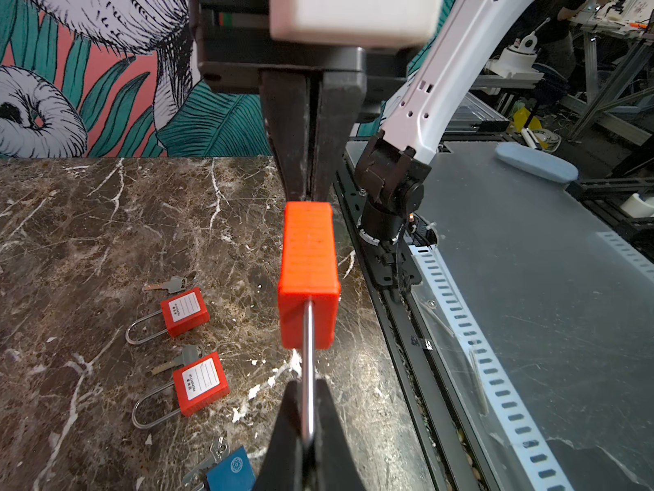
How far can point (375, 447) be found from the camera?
27.4 centimetres

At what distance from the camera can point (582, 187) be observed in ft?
1.965

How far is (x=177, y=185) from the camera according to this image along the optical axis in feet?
1.579

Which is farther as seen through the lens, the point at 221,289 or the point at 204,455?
the point at 221,289

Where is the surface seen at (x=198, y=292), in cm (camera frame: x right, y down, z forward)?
(-16.0, 5.4, 33.0)

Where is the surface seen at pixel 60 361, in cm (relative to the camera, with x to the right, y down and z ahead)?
(-28.4, 11.6, 27.5)

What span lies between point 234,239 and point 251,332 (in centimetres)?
14.9

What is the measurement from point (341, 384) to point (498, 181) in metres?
0.541

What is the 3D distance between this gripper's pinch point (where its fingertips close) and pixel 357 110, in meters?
0.109

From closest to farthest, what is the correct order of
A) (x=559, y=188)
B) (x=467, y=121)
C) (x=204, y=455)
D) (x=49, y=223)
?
(x=204, y=455) → (x=49, y=223) → (x=559, y=188) → (x=467, y=121)

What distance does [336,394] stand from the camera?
299 millimetres

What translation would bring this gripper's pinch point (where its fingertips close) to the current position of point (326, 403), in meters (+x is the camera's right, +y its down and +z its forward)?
(0.008, -0.006, -0.015)

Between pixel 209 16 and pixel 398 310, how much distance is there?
35.1 cm

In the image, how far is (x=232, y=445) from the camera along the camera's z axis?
0.840 feet

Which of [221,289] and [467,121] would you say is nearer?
[221,289]

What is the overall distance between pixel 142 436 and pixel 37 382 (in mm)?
127

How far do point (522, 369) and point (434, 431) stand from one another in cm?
13.8

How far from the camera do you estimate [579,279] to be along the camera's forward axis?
1.498ft

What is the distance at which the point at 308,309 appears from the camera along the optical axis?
0.286ft

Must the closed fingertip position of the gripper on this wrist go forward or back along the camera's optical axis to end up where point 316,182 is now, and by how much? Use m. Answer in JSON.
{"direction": "forward", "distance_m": 0.036}

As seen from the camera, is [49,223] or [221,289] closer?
[221,289]

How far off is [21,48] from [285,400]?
0.711 m

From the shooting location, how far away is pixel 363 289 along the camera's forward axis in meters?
0.391

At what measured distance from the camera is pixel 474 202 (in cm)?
55.8

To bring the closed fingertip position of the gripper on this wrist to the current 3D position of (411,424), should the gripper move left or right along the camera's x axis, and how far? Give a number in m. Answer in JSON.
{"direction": "right", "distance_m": 0.093}

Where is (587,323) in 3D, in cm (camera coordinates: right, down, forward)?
(35.2, 9.8, 40.5)

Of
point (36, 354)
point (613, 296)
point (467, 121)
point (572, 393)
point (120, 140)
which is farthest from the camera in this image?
point (467, 121)
